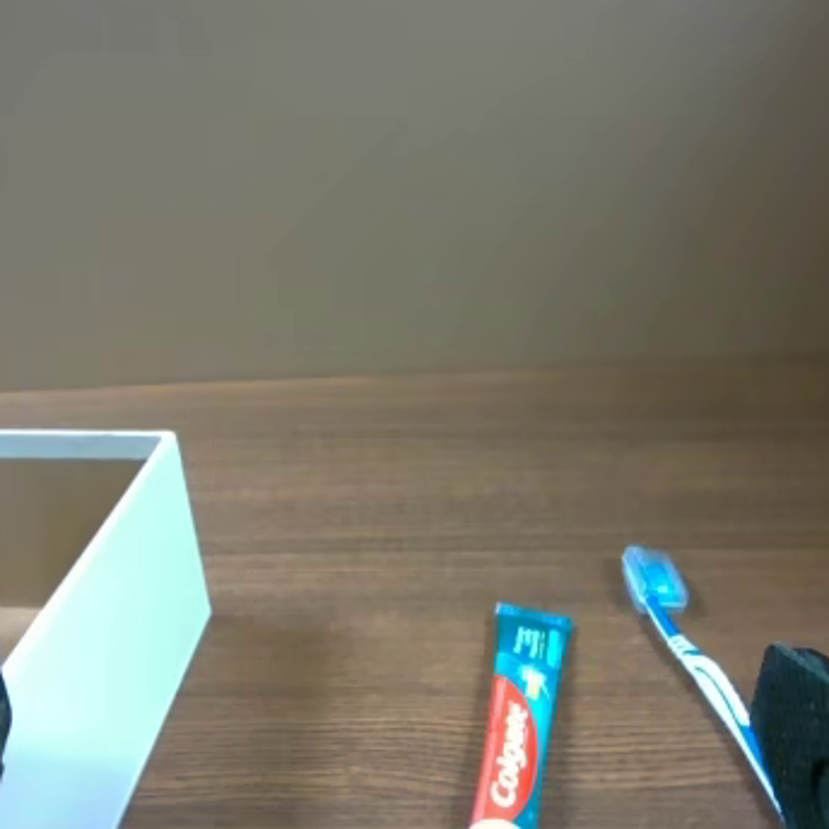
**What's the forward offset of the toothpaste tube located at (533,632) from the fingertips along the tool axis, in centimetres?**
20.1 cm.

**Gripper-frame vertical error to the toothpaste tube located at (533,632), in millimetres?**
Down 171 mm.

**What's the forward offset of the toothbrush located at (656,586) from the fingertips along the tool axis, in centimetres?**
23.0 cm.

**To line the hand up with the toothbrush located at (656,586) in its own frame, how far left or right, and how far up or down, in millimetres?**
Right 121 mm, down 168 mm.

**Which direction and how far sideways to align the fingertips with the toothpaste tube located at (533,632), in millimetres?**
Right 58 mm.

